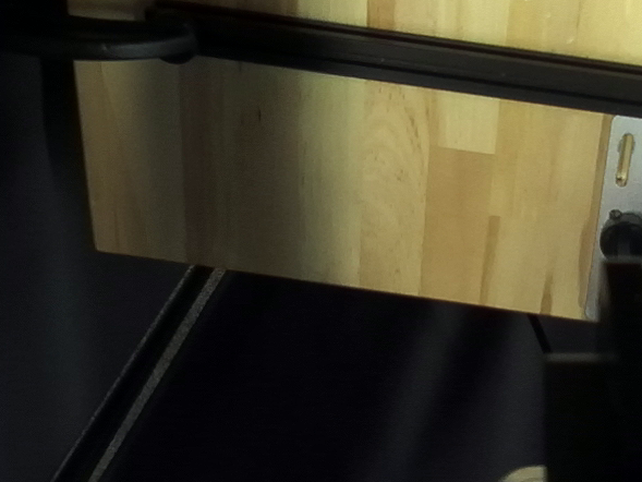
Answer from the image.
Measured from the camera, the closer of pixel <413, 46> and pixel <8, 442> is pixel <413, 46>.
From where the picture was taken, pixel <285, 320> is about 980 mm away.
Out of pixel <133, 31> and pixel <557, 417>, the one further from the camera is pixel <133, 31>.
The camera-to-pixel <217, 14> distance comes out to 604 mm.
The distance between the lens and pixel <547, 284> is 645 mm.
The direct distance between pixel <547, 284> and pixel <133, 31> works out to 256 mm.
